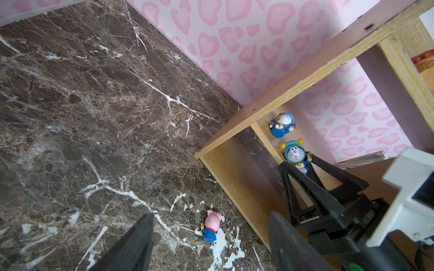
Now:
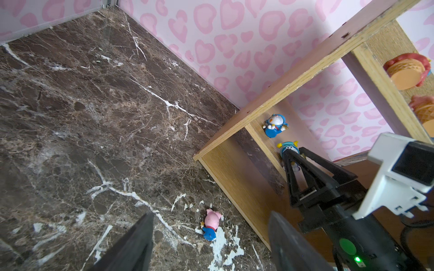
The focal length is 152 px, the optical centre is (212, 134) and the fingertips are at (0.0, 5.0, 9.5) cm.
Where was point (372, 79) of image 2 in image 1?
[399, 77]
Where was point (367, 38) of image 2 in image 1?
[398, 29]
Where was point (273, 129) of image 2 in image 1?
[281, 128]
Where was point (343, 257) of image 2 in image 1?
out of view
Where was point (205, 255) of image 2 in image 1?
[204, 258]
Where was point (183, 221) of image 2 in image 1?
[183, 222]
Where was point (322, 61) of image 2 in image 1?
[341, 55]
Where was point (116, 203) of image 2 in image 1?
[112, 203]
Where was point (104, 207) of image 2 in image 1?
[99, 207]
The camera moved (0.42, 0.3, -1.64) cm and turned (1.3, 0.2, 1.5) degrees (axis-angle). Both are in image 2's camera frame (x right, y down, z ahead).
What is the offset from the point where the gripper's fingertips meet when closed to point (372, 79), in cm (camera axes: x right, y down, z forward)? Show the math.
Match in image 1: (399, 77)
Lens distortion: small
With the camera's turn undone = (399, 77) rotated by (-1.3, -0.2, -1.5) degrees = (395, 76)
Shift in x = 395 - 372 = 23 px
Pixels from centre = 395 - 212 = 183 px
Depth = (focal length × move right - pixels from centre × move ahead) / shift = (152 × 0.42 - 183 × (-1.64)) / 23 = (63.84 - (-300.12)) / 23 = 363.96 / 23 = 15.8 cm
Right of the camera ≈ 16.7 cm
Down from the camera ≈ -5.4 cm
From the fingertips = (right, down, depth) - fingertips = (16.7, -5.4, 15.8) - (0.0, 5.0, 9.5) = (16.7, -10.4, 6.3) cm
Is that point where the fingertips would close? no
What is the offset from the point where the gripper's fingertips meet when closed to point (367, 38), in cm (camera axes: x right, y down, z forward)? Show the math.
Match in image 1: (398, 29)
Lens distortion: small
With the camera's turn undone = (398, 29) rotated by (-1.3, -0.2, -1.5) degrees = (391, 30)
Shift in x = 391 - 367 = 24 px
Pixels from centre = 391 - 212 = 179 px
Depth = (focal length × move right - pixels from centre × move ahead) / shift = (152 × 0.42 - 179 × (-1.64)) / 24 = (63.84 - (-293.56)) / 24 = 357.4 / 24 = 14.9 cm
Right of the camera ≈ 15.3 cm
Down from the camera ≈ -8.9 cm
From the fingertips = (right, down, depth) - fingertips = (15.3, -8.9, 14.9) - (0.0, 5.0, 9.5) = (15.3, -13.9, 5.4) cm
Is that point where the fingertips would close? no
